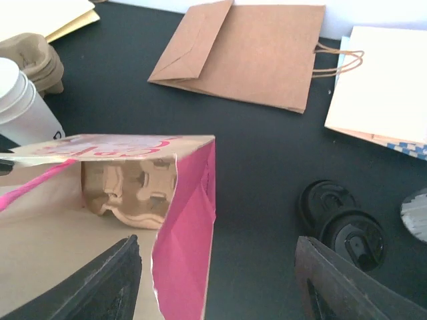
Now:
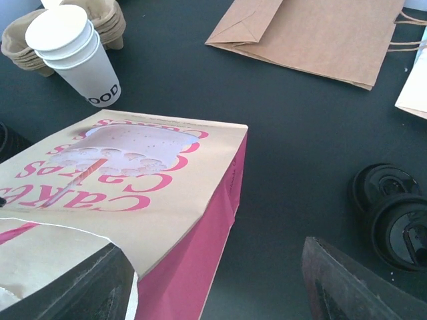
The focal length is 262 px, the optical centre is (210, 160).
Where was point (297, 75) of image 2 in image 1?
[237, 104]
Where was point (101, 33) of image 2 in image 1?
[37, 79]
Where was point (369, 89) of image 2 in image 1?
[302, 112]
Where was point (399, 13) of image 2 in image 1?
[317, 43]
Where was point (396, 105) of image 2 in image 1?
[325, 125]
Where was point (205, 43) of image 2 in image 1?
[148, 80]
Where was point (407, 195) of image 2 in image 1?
[344, 207]
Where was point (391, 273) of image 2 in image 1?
hidden
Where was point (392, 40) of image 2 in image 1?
[314, 67]
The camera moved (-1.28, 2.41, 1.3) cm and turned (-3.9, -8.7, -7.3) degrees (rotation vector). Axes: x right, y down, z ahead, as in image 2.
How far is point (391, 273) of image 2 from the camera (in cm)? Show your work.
Match in image 1: hidden, so can't triangulate
Depth by eye ≈ 31.0 cm
